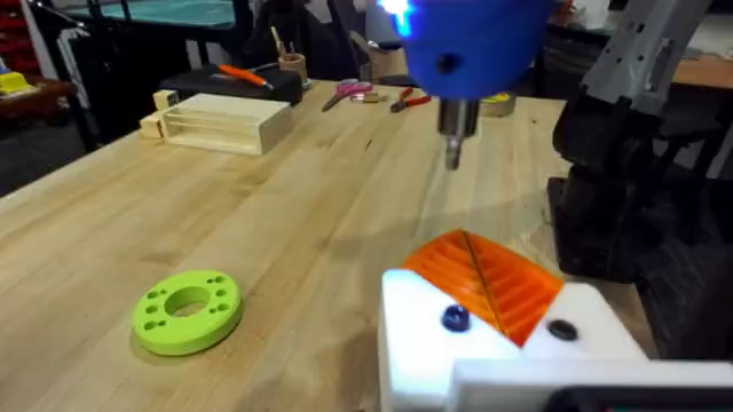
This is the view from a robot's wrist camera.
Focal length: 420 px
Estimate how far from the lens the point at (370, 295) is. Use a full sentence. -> From the viewpoint of this photo, the point at (370, 295) is 0.397 meters away.
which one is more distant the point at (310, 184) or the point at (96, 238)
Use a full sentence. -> Of the two, the point at (310, 184) and the point at (96, 238), the farther is the point at (310, 184).
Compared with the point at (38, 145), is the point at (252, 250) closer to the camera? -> yes
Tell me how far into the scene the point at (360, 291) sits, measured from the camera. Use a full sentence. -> Measured from the camera, the point at (360, 291) is 0.402 meters away.
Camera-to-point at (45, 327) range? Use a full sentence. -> The distance from the camera to the point at (45, 327) is 0.364 meters.
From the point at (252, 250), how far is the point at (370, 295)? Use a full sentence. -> Between the point at (252, 250) and the point at (370, 295), the distance is 0.146 meters.
